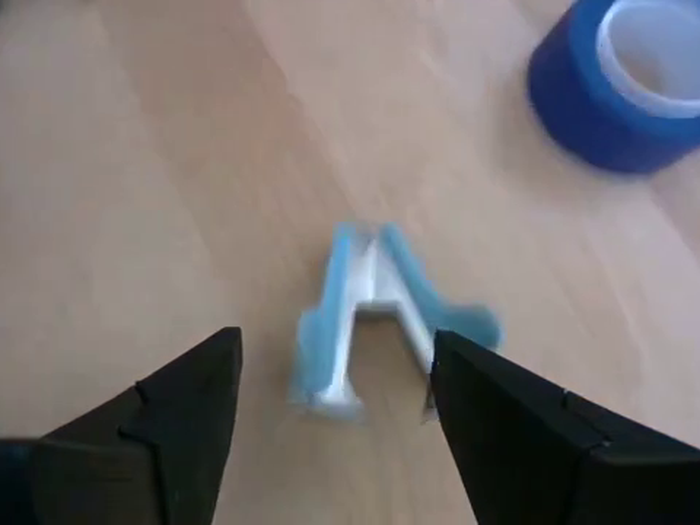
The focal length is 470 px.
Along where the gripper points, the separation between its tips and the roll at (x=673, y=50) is 6.7 cm.
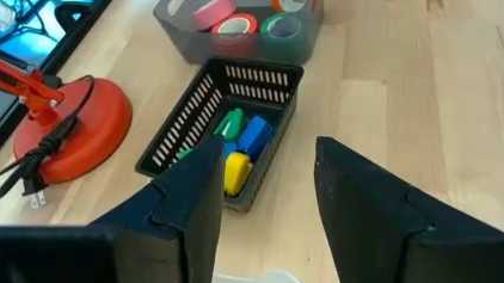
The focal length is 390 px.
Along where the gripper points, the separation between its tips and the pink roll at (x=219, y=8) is 42.5 cm.
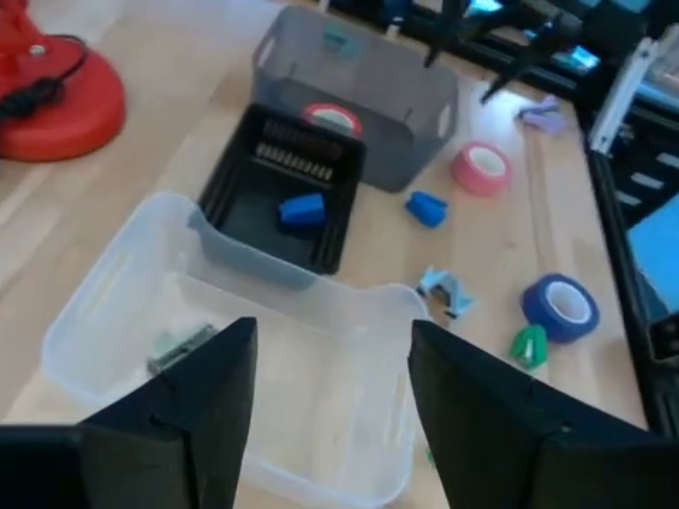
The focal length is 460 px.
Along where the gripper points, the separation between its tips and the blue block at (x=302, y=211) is 29.2 cm.
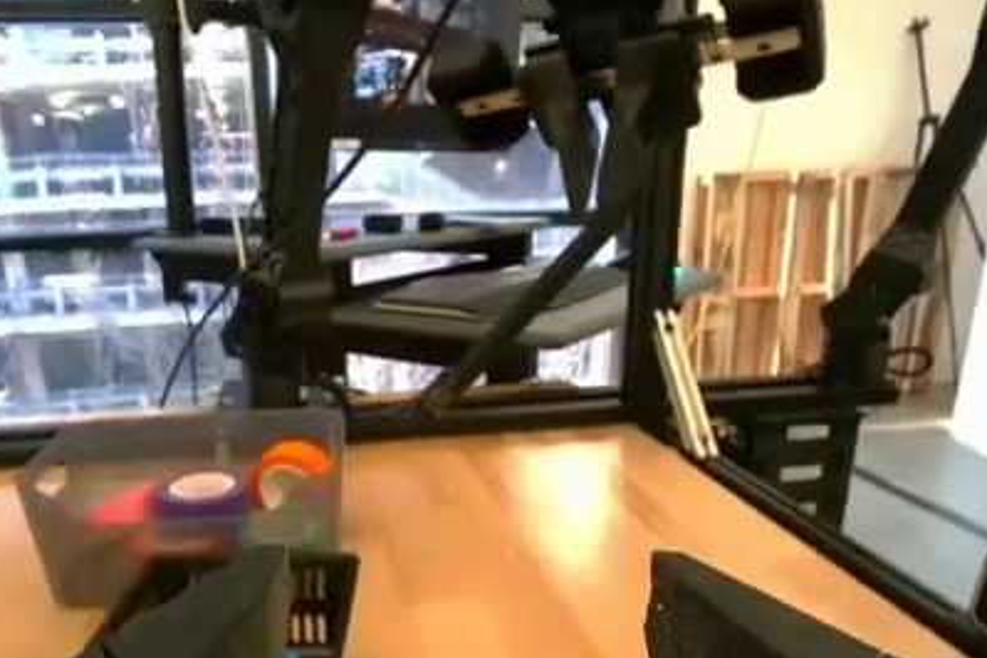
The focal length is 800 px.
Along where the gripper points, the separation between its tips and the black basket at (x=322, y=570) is 28.2 cm.
